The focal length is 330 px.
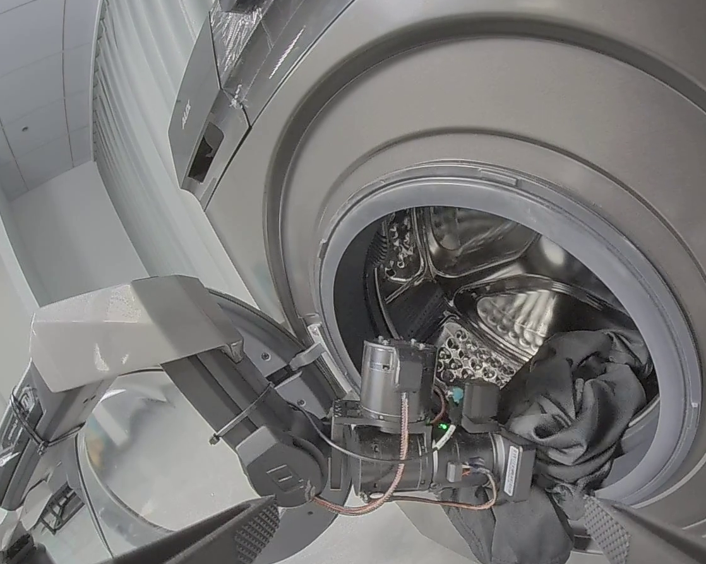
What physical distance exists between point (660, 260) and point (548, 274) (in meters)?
0.352

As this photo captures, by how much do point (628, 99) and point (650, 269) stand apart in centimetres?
7.2

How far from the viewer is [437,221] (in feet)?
1.797

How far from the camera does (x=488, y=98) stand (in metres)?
0.133

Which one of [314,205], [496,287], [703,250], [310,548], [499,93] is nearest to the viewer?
[703,250]

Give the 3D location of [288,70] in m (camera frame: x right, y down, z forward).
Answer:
(-0.045, -0.135, 0.198)

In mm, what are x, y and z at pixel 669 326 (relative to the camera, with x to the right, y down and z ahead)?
(143, 15, 106)

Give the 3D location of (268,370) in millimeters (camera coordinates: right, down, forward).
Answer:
(-96, 96, 360)

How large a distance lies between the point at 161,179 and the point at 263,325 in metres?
2.081

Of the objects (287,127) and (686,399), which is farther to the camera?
(287,127)

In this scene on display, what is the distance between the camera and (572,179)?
0.122 m

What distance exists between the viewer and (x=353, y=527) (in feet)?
2.214

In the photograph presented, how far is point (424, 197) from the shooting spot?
181 mm

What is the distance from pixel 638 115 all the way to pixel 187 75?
37.7 cm

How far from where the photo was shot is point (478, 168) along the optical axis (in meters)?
0.152

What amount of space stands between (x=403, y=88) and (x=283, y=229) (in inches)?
7.41

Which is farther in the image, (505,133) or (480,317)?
(480,317)

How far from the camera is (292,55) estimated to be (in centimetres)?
18.9

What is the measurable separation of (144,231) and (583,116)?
3.309 m

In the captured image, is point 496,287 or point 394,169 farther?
point 496,287

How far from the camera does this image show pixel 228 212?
369 millimetres

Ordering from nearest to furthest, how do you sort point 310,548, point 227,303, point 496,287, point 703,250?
point 703,250
point 227,303
point 496,287
point 310,548

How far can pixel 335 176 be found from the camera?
23.7cm
